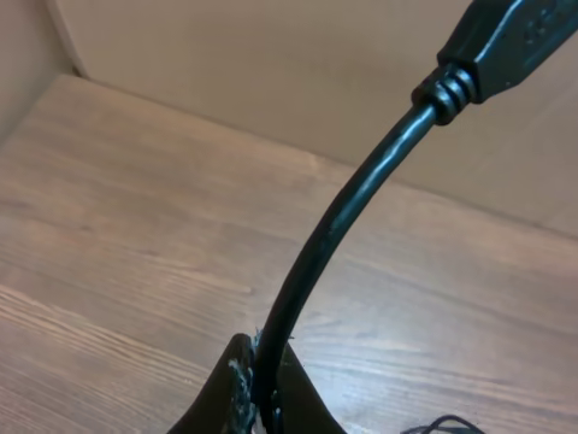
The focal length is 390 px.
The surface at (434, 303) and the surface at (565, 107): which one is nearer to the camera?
the surface at (565, 107)

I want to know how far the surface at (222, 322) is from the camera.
53.5 centimetres

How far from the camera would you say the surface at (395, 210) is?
64.2 centimetres

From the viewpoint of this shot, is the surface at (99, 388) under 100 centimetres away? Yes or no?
yes

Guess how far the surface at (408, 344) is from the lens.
55.2 centimetres

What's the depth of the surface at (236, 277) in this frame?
56.4 centimetres

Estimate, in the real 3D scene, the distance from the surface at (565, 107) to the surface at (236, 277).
45.8 centimetres

